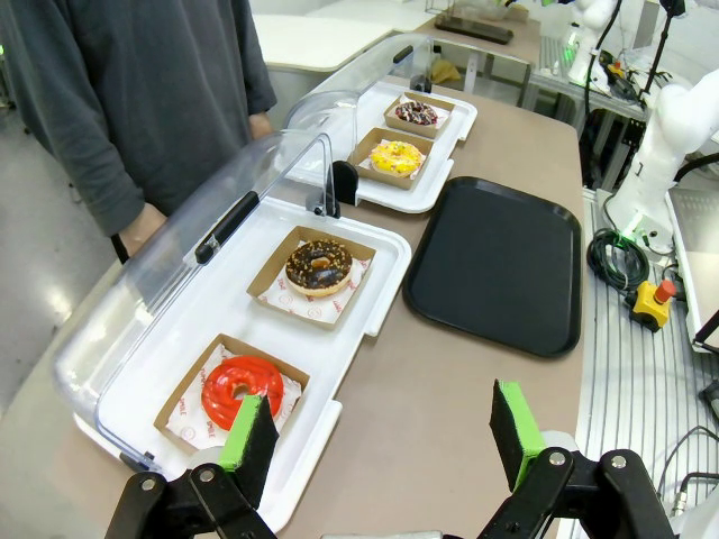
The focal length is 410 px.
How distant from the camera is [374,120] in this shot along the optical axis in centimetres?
87.5

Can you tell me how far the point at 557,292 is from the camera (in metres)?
0.581

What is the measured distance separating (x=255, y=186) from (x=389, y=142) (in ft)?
1.349

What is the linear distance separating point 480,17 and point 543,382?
1.843 meters

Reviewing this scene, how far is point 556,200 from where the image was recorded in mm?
730

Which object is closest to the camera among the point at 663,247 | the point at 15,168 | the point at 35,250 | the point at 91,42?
the point at 91,42

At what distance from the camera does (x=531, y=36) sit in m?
1.605

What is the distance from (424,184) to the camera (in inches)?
28.16

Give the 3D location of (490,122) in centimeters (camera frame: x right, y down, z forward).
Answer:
(32.0, -37.2, 91.3)

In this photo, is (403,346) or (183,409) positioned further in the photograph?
(403,346)

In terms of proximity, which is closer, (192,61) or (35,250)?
(192,61)

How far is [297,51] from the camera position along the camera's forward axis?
1.194 metres

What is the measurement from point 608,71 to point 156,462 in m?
1.906

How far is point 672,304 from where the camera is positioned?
73.8 centimetres

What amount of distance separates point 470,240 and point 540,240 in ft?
0.437

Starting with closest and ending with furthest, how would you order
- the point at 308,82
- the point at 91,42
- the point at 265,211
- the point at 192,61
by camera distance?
the point at 91,42
the point at 192,61
the point at 265,211
the point at 308,82

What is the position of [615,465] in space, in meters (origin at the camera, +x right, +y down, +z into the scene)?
(0.074, 0.055, 0.092)

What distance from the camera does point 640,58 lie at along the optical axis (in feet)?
5.458

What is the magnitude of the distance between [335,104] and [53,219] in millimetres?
2183

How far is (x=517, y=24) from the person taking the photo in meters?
1.746

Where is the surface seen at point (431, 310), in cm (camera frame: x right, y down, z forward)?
(10.0, 4.8, 55.1)

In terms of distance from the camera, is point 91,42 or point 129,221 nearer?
point 91,42

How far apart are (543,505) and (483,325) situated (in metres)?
0.473
